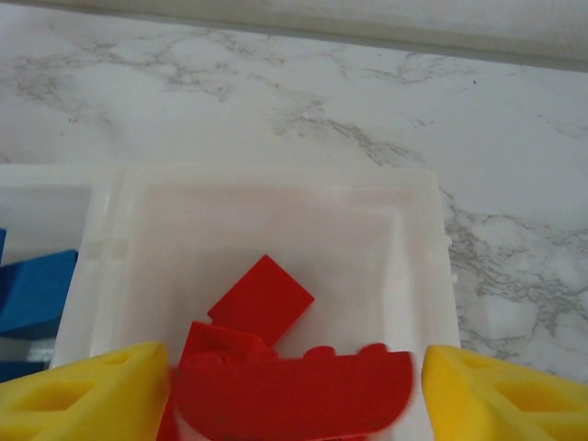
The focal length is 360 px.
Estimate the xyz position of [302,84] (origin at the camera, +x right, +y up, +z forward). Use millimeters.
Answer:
(6, 99, 255)

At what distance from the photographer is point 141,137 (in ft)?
0.779

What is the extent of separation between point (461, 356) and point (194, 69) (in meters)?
0.253

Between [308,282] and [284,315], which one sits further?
[308,282]

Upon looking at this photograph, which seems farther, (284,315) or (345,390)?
(284,315)

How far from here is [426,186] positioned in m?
0.137

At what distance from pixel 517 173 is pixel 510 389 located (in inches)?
7.88

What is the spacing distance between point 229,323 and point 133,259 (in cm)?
5.3

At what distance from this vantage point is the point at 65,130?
0.239 m

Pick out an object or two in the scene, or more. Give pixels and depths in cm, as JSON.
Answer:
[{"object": "red bin", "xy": [276, 179], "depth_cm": 13.9}, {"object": "blurred red lego", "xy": [294, 386], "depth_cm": 8.8}]

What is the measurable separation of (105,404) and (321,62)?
255mm

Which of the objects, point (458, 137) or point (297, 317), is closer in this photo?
point (297, 317)

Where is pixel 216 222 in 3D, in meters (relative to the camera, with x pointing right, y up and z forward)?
(-0.033, 0.000, 0.153)

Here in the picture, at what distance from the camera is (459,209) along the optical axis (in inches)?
8.65

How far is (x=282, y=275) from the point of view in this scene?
16.8 centimetres

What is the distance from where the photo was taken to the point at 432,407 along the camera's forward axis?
88 millimetres

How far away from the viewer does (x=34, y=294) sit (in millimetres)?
164

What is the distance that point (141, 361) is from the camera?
7.8 cm
